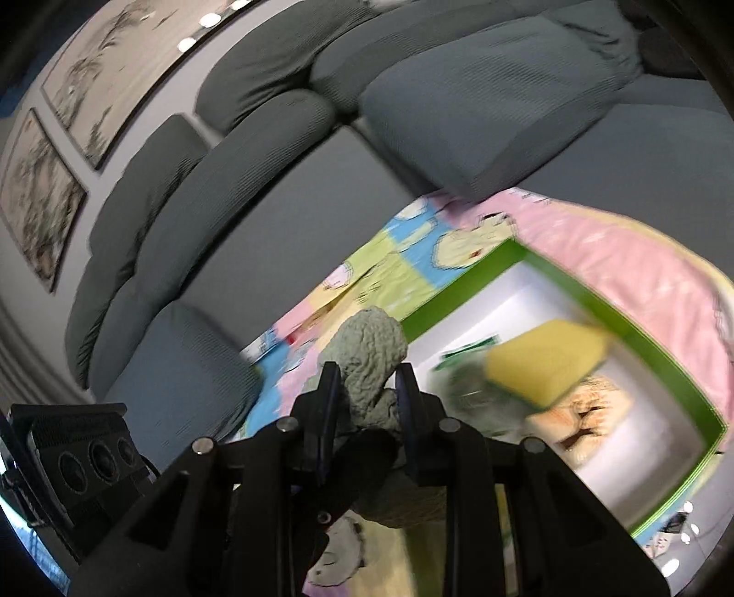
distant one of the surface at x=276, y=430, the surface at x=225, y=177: the surface at x=225, y=177
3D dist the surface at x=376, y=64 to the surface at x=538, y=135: 15.4 inches
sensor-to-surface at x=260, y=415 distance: 20.3 inches
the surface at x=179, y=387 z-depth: 20.0 inches
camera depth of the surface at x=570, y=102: 14.5 inches
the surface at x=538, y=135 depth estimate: 15.7 inches
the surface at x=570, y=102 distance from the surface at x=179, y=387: 42.1 inches
